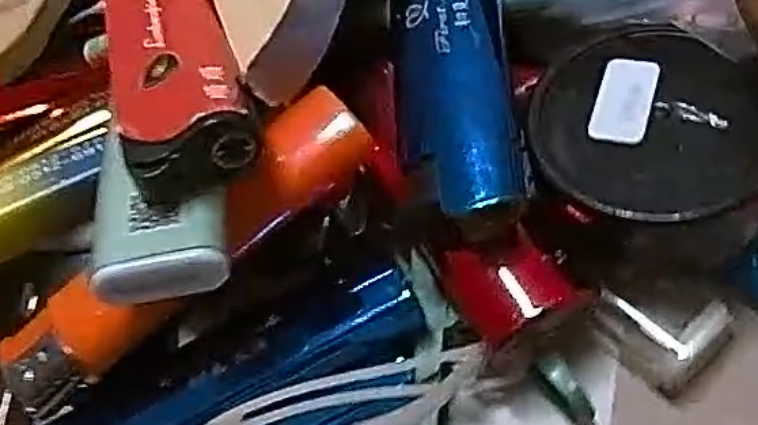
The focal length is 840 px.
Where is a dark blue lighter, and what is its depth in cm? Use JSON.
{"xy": [463, 160], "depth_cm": 13.9}
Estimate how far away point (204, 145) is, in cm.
12.6
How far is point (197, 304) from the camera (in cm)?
14.8
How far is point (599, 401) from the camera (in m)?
0.148
